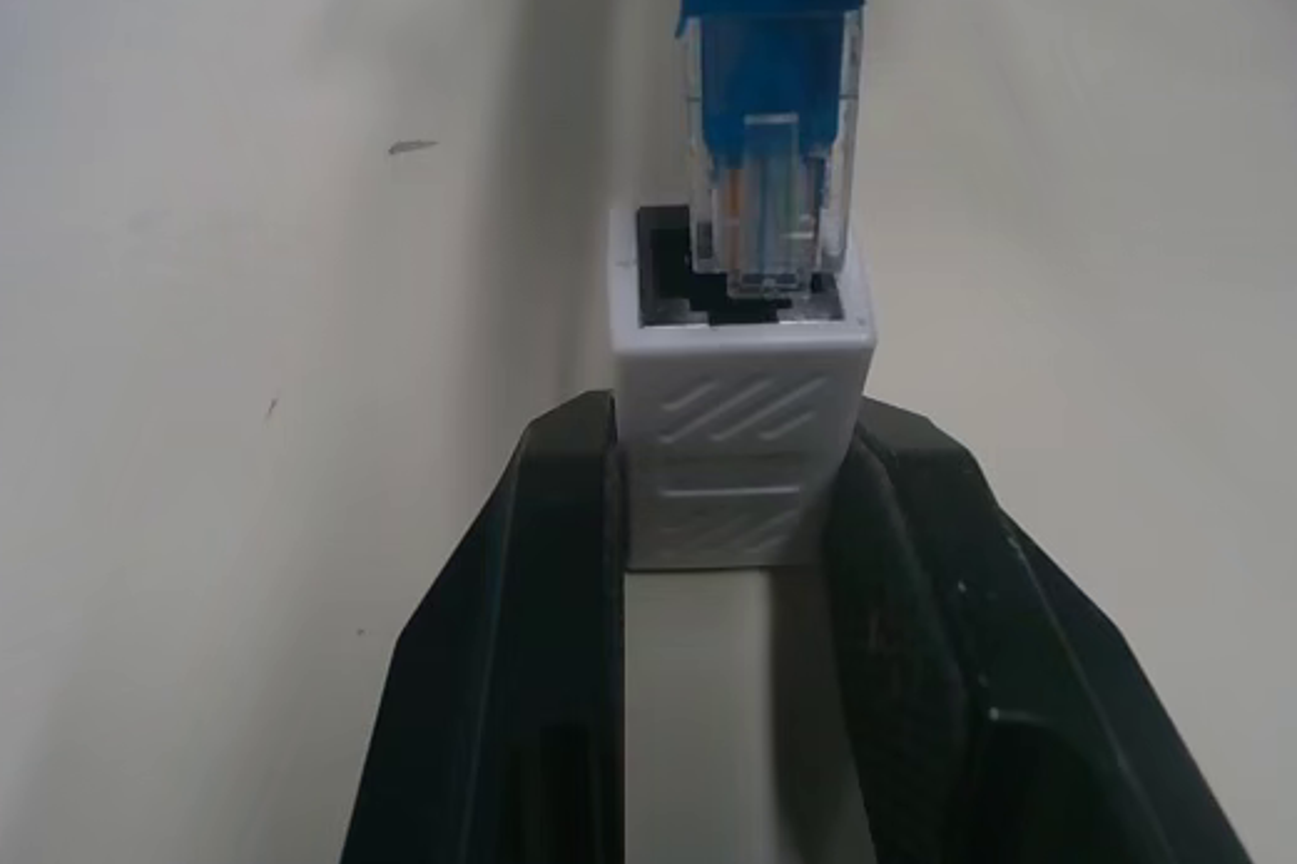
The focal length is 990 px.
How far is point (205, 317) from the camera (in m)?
0.12
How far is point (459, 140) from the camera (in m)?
0.14
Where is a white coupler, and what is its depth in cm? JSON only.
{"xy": [740, 399], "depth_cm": 7.8}
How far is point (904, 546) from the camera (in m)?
0.07
